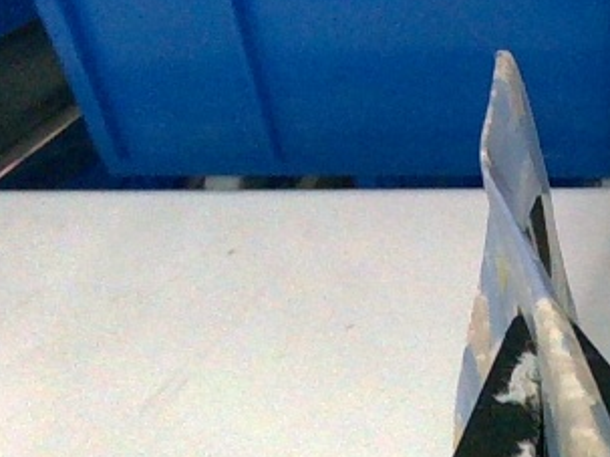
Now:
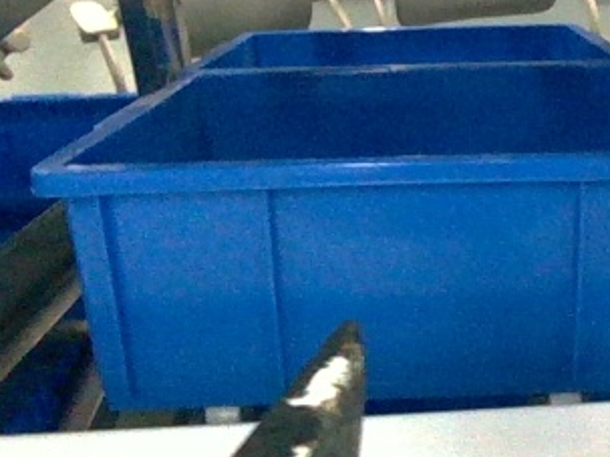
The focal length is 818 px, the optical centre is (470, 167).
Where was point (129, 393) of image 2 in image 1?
[119, 156]
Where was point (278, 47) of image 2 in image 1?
out of view
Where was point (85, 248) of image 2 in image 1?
out of view
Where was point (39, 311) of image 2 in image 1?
hidden
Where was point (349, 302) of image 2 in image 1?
[337, 52]
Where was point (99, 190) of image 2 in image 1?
out of view
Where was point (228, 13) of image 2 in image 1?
out of view
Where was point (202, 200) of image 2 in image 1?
out of view
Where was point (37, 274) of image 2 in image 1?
hidden
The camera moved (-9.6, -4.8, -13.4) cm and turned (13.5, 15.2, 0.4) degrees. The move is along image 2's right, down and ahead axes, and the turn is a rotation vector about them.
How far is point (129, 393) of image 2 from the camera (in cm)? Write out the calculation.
In image 1: (119, 156)
Lens distortion: small
With the camera's turn undone = (119, 156) rotated by (-13.5, -15.2, -0.4) degrees = (-195, 372)
Shift in x = -195 − 129 = -324 px
Pixels from centre = -195 − 470 = -665 px
Depth = (focal length × move right − pixels from centre × move ahead) ÷ shift = (818 × (-9.6) − (-665) × (-13.4)) ÷ (-324) = (-7852.8 − 8911) ÷ (-324) = -16763.8 ÷ (-324) = 51.7 cm
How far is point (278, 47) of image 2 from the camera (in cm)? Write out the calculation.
In image 1: out of view, so can't triangulate
Depth ≈ 109.0 cm
